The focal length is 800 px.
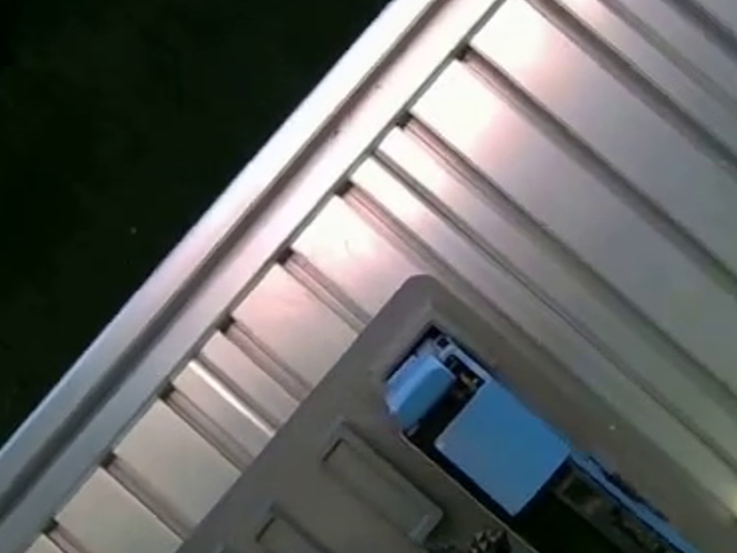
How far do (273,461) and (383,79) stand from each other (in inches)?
6.81

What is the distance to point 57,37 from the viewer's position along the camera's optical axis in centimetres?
118.1

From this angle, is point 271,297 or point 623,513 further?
point 271,297

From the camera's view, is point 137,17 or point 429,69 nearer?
point 429,69

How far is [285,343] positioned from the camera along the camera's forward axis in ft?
1.148

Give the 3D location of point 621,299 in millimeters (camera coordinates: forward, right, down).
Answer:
(340, 110, 10)

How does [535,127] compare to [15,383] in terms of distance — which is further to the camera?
[15,383]

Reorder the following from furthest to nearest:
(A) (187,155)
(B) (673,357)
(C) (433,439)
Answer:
(A) (187,155) > (B) (673,357) > (C) (433,439)

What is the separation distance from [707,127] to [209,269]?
0.746ft

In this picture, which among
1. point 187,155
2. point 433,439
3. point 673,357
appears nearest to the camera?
point 433,439

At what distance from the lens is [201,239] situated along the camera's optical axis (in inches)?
13.91

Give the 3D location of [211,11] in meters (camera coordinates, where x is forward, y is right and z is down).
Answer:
(1.166, -0.229, -0.387)

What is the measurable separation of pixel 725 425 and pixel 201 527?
230 mm

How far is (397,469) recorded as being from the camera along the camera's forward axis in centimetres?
33.0

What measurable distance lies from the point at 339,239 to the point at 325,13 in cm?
88.5

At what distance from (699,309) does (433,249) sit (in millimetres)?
118

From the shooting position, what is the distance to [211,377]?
35.3 cm

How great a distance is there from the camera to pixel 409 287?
1.118 feet

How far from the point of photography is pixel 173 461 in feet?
1.155

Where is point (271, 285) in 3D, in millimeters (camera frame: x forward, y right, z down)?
(351, -42, 4)

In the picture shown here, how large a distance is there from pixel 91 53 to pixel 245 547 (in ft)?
3.323

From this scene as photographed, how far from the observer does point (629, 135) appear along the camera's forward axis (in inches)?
13.43

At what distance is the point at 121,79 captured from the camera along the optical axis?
1.172 m
